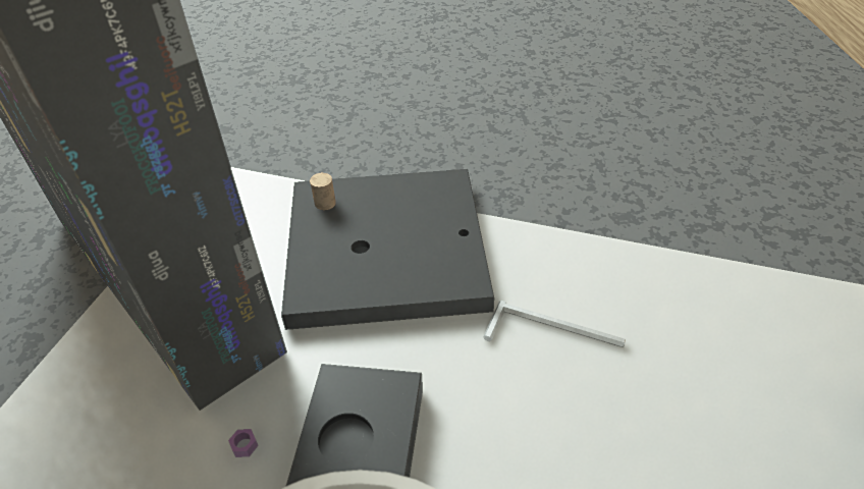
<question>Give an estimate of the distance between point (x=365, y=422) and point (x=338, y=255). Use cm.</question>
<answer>9.5</answer>
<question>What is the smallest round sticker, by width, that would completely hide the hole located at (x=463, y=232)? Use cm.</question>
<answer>0.5</answer>
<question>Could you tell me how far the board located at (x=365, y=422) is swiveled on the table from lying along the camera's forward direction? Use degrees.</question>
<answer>8</answer>
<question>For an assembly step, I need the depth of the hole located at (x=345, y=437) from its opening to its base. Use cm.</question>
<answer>0.4</answer>
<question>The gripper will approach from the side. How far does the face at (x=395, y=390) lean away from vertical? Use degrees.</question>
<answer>90</answer>
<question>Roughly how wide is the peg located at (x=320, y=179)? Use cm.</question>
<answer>1.1</answer>
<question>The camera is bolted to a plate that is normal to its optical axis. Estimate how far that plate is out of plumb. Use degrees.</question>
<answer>45</answer>
